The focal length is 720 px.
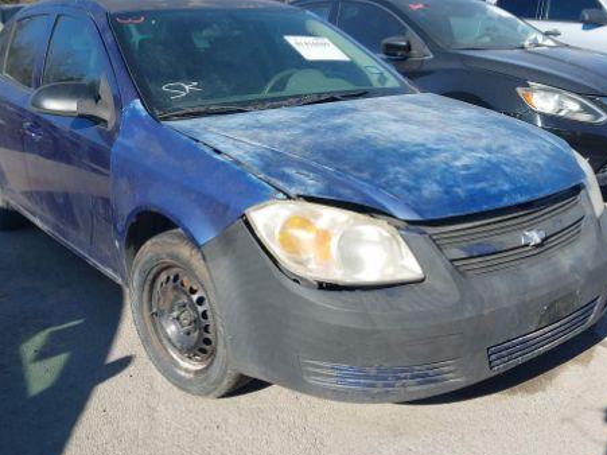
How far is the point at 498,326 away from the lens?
99.8 inches

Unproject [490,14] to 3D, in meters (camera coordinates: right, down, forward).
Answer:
(1.78, -2.02, 6.76)

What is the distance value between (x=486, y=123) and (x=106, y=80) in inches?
71.4

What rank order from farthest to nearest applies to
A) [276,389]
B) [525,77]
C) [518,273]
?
[525,77]
[276,389]
[518,273]

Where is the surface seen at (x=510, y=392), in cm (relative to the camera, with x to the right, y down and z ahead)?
(88, 70, 307)

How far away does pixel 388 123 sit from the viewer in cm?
322

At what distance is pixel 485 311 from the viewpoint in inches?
98.0

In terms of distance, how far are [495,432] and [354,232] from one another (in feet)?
3.39

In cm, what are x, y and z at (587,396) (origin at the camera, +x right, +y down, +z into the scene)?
(120, 71, 304)

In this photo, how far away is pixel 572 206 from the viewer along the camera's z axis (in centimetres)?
299

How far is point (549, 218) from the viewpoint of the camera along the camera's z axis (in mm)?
2837

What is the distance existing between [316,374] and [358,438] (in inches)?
18.7

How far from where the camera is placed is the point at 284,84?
12.1 ft

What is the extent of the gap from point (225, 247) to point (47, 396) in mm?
1186

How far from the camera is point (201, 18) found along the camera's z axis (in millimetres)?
3824

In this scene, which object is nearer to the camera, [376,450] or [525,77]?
[376,450]

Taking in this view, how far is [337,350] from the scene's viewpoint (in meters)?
2.43

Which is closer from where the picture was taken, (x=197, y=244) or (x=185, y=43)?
(x=197, y=244)

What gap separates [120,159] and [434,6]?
4.30 m

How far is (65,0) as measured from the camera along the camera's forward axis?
4.18m

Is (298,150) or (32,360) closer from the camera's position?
(298,150)

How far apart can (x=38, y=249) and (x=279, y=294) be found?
9.84 ft

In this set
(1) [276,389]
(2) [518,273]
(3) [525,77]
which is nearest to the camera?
(2) [518,273]
